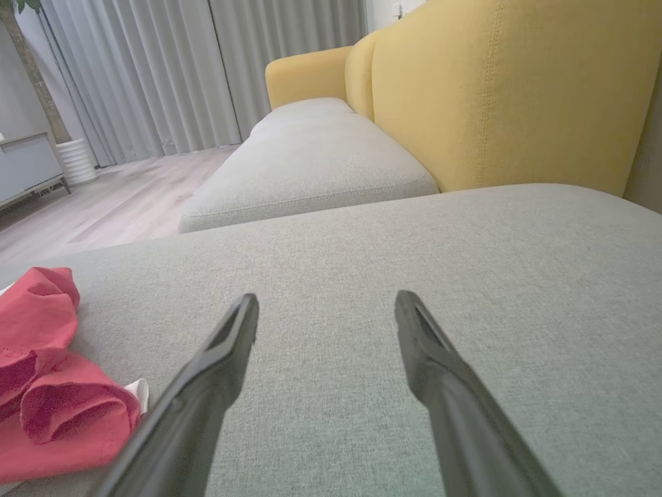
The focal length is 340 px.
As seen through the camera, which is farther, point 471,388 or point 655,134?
point 655,134

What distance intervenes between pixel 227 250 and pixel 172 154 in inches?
155.64

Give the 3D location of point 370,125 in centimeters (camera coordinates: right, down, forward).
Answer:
(14.1, -43.8, 125.7)

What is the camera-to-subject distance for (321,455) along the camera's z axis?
17.4cm

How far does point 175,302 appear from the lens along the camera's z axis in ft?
0.99

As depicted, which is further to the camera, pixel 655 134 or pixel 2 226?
pixel 2 226

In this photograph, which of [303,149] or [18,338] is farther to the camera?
[303,149]

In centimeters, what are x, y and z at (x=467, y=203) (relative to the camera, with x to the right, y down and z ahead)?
(17.2, -5.7, 44.0)

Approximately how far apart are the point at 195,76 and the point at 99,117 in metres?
1.14

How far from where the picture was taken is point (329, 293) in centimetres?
28.6

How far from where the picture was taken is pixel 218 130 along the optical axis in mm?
3775

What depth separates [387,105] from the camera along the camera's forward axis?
127.1 cm

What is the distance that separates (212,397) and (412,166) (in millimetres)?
751

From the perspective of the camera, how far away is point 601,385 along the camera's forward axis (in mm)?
189

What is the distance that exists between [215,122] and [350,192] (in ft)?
11.59

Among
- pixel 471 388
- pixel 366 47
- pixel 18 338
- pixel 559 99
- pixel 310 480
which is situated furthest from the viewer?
pixel 366 47

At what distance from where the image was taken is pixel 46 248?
168.2 cm

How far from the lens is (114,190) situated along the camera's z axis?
263.2cm

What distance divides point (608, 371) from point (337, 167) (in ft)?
2.12

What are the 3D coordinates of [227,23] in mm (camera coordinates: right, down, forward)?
(-1000, -2179, 3396)

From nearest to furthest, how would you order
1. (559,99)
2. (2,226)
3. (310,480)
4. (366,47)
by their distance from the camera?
(310,480), (559,99), (366,47), (2,226)

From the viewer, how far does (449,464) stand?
0.06 m

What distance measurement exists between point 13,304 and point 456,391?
0.949 ft
